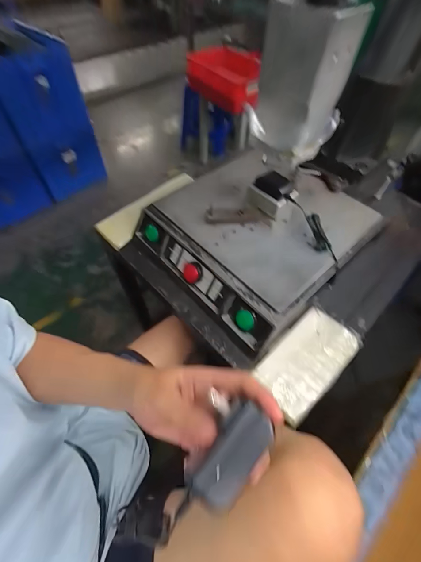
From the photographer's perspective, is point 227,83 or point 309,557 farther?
point 227,83

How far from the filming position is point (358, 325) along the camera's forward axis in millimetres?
524

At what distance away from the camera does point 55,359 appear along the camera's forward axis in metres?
0.330

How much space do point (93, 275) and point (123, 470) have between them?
111.8 centimetres

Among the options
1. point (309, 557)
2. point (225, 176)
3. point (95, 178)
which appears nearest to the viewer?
point (309, 557)

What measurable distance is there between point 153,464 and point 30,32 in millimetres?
1948

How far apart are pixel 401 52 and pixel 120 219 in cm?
62.1

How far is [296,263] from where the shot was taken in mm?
488

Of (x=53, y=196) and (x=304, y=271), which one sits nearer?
(x=304, y=271)

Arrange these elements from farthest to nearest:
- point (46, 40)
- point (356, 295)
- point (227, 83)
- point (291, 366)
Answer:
point (46, 40) > point (227, 83) > point (356, 295) > point (291, 366)

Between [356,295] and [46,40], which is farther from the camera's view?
[46,40]

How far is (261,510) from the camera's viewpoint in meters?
0.240

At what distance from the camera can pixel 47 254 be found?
1392 millimetres

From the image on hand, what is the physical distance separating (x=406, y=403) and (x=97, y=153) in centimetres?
194.8

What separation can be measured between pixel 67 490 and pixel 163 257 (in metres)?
0.406

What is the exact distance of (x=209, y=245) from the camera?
0.507m

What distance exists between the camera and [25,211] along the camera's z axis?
162.6 cm

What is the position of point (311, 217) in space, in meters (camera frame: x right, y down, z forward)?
(0.192, -0.121, 0.505)

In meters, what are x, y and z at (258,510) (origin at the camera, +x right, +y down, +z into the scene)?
(0.043, 0.208, 0.241)

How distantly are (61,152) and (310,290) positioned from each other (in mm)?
1665

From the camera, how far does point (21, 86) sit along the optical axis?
49.08 inches

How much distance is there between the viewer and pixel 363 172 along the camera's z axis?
594 millimetres

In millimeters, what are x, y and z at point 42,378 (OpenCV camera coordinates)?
(-212, 122, 334)
